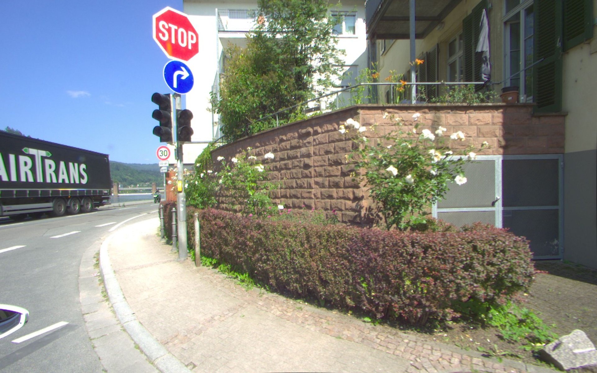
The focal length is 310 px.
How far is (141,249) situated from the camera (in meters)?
6.72

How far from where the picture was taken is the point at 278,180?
627 centimetres

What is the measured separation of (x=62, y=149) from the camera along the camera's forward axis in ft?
57.2

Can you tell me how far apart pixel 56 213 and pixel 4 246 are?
11.2 metres

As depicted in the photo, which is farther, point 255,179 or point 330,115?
point 255,179

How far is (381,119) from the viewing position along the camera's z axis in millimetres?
4652

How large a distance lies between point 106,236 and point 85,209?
494 inches

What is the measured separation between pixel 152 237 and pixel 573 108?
9404 millimetres

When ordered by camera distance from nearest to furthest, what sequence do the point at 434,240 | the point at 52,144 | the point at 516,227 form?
the point at 434,240
the point at 516,227
the point at 52,144

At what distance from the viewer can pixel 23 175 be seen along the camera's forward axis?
48.0ft

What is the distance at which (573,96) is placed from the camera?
4701mm

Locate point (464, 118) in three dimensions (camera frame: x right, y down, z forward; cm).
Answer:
(256, -109, 473)

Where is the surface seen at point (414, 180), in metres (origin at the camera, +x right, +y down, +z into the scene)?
(1.17, -0.11, 3.08)

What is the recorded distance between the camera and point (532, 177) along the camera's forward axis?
17.5ft

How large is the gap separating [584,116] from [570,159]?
638 mm

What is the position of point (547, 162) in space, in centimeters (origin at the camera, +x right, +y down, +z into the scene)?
(413, -47, 507)

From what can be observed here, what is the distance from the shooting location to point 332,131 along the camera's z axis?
5087 millimetres

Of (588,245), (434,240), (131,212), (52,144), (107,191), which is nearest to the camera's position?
(434,240)

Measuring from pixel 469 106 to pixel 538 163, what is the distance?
1.72 m

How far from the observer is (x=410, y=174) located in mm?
3369

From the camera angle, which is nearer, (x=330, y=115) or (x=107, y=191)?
(x=330, y=115)

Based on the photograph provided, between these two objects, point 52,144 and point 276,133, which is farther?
point 52,144

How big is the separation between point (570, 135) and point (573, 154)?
0.29m
